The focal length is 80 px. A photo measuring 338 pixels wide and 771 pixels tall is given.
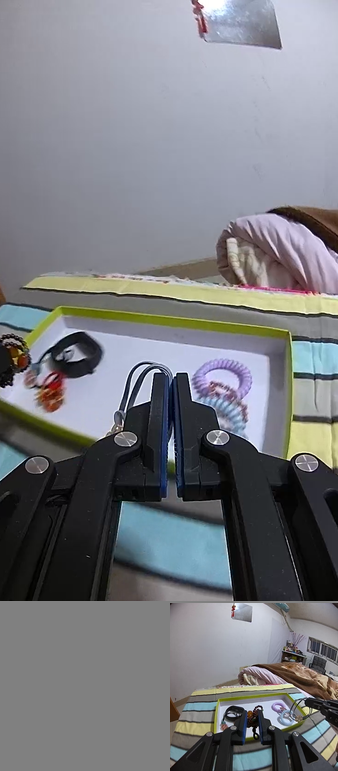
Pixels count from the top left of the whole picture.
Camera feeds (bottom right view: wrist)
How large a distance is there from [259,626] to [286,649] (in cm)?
123.4

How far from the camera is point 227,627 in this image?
89.6 cm

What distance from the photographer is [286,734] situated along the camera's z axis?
67 mm

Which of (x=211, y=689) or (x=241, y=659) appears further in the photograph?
(x=241, y=659)

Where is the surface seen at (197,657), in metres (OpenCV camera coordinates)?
(-0.758, -0.410, 0.822)

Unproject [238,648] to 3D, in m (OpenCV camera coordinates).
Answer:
(-0.260, -0.646, 1.206)

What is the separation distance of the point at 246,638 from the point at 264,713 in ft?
4.479

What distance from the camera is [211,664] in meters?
1.010

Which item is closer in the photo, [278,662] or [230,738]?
[230,738]

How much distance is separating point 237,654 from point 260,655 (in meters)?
0.560

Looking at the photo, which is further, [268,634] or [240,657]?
[268,634]

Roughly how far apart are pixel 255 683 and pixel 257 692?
0.275m

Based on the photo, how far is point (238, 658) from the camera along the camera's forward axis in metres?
1.294

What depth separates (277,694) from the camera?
1.042 feet

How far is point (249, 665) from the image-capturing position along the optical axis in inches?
60.41

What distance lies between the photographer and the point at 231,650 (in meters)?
1.151

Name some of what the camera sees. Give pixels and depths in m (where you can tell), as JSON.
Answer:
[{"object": "blue coil tie", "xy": [285, 718]}, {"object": "shelf", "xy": [293, 656], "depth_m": 2.118}, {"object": "dark red bead bracelet", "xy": [253, 719]}, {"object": "purple coil tie", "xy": [278, 707]}, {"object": "rolled pink quilt", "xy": [256, 675], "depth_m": 0.650}, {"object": "grey cord bracelet", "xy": [297, 710]}]

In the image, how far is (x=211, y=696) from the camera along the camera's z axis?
310mm
